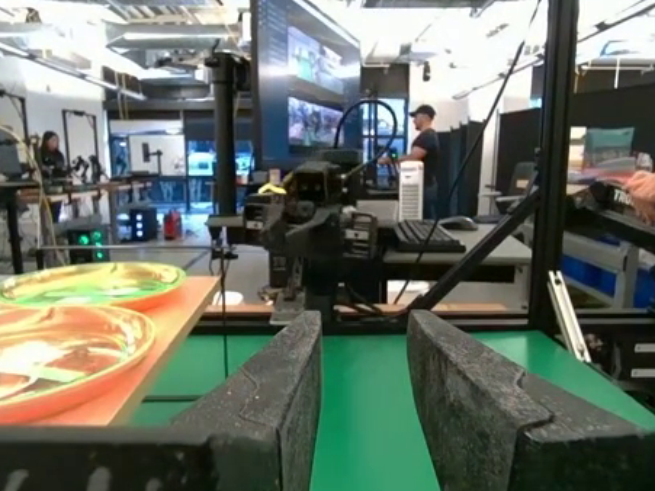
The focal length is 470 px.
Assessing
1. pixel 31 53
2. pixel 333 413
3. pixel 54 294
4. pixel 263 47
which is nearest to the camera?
pixel 54 294

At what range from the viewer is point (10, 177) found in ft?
12.247

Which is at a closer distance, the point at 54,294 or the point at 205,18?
the point at 54,294

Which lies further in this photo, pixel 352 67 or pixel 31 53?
pixel 31 53

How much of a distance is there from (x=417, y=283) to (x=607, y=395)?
0.577 meters

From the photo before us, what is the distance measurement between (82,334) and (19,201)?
4361mm

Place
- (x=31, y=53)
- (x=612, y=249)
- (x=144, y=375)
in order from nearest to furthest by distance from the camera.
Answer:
(x=144, y=375)
(x=612, y=249)
(x=31, y=53)

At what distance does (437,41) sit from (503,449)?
5790 millimetres

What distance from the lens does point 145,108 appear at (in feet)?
17.770

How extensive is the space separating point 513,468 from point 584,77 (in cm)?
533.3

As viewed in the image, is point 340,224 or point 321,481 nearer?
point 321,481

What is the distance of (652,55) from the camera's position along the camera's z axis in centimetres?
437.9

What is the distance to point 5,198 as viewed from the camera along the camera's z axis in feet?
12.174

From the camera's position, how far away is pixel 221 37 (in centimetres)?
497.5

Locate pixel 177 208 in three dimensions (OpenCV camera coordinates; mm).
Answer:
(-1713, -423, 5367)

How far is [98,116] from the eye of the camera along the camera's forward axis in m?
5.308

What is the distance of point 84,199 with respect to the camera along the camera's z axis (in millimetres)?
4831

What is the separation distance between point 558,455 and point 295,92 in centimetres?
117.9

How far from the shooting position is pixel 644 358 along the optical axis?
77.2 centimetres

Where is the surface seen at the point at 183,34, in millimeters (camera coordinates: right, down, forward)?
(-1514, -2221, 4951)

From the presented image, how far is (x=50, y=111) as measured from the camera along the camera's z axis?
500.7cm

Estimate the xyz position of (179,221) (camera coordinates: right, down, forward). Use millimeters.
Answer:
(-1690, -272, 5346)

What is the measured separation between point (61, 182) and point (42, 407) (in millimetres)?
4931
